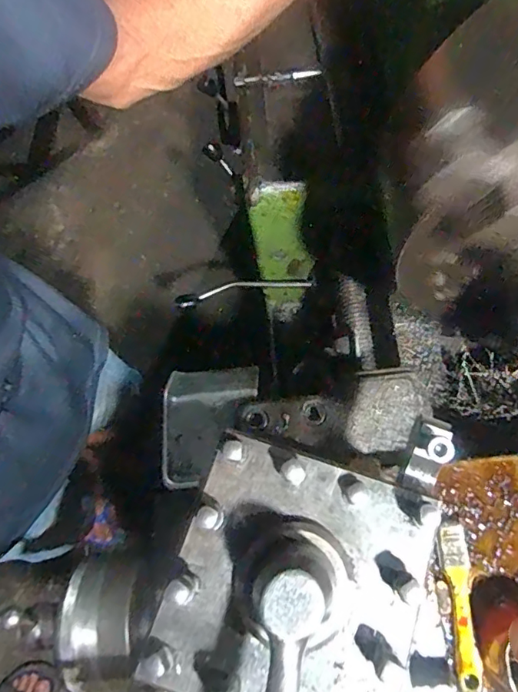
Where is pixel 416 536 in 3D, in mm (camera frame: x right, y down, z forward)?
(92, 109, 292)

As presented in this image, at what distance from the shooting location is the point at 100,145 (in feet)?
5.26

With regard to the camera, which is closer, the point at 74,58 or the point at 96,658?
the point at 74,58

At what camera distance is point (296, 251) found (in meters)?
0.80

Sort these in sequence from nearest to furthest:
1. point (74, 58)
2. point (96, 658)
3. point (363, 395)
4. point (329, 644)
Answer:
point (329, 644) < point (74, 58) < point (96, 658) < point (363, 395)

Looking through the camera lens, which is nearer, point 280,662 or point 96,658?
point 280,662

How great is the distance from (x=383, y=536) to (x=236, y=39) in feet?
1.23

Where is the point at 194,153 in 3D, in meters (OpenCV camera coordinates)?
(-0.193, -0.598, 1.581)

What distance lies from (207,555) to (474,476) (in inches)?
10.49

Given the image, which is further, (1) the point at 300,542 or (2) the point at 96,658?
(2) the point at 96,658

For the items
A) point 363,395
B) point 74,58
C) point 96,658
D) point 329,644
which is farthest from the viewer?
point 363,395

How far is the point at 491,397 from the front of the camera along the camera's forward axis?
59.5 cm

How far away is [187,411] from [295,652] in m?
0.36

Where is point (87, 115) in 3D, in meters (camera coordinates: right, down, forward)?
(-0.521, -0.713, 1.604)

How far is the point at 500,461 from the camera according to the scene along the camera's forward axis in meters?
0.45

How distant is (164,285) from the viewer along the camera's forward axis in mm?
1518

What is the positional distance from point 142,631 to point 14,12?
18.44 inches

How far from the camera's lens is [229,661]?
284 millimetres

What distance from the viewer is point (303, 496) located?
0.30 m

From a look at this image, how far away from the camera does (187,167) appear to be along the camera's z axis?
1.59 meters

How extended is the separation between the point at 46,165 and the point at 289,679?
1.65 m

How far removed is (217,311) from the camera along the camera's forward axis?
147.0 cm

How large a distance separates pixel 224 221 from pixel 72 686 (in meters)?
1.29
